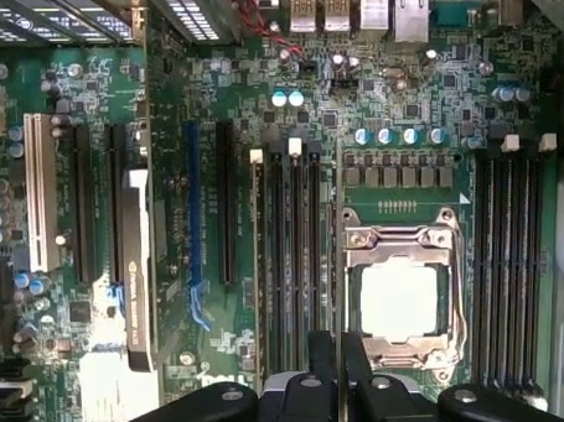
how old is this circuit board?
I can't tell the board's age from a photo.
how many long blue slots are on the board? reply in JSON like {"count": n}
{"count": 1}
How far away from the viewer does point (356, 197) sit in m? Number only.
0.274
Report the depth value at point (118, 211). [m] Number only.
0.273
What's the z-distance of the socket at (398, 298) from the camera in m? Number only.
0.273
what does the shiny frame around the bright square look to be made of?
It looks like it's made of metal.
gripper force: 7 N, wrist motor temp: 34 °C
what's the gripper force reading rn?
7 N
